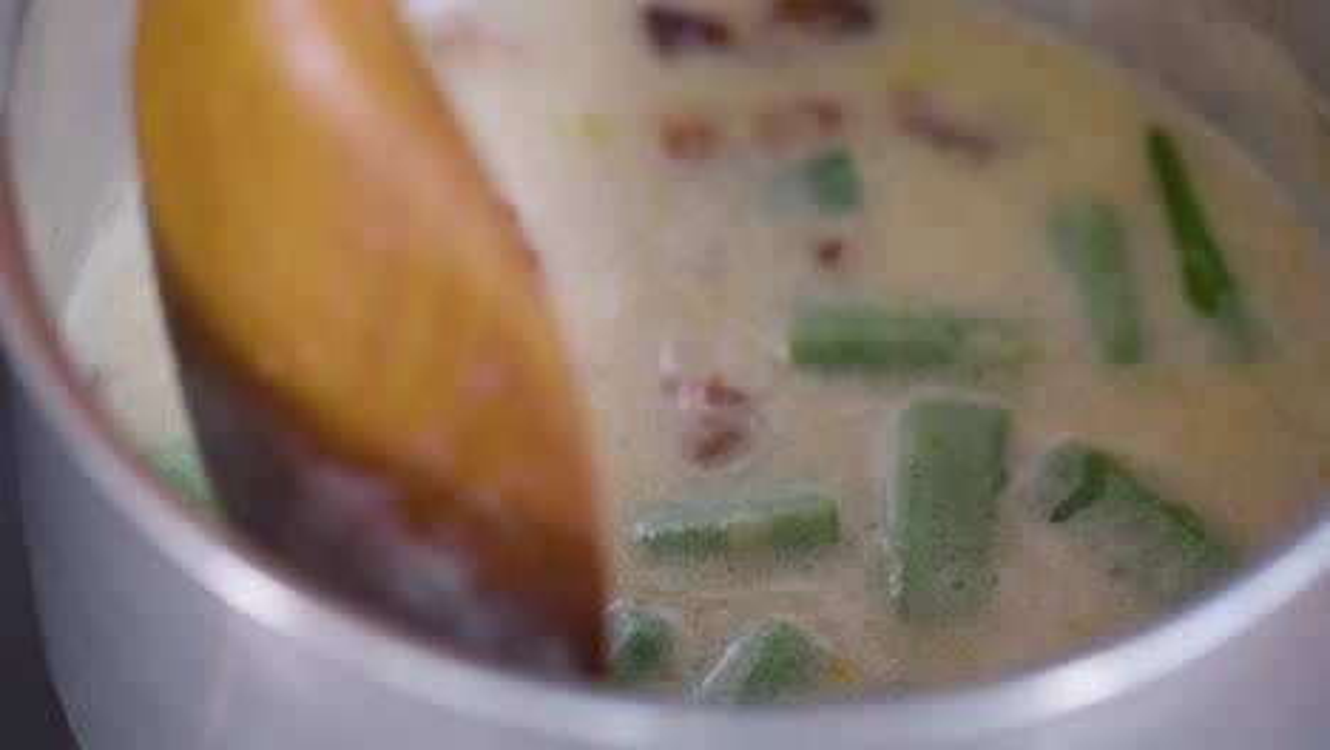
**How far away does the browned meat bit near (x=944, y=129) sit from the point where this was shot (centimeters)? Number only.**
45.4

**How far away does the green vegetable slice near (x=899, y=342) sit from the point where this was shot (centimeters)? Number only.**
41.6

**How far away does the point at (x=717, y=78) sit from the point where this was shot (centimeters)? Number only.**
46.1

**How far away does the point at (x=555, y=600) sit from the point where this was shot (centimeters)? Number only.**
31.5

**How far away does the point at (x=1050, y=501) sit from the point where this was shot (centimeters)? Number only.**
40.0

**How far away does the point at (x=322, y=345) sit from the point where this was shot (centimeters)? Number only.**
30.8

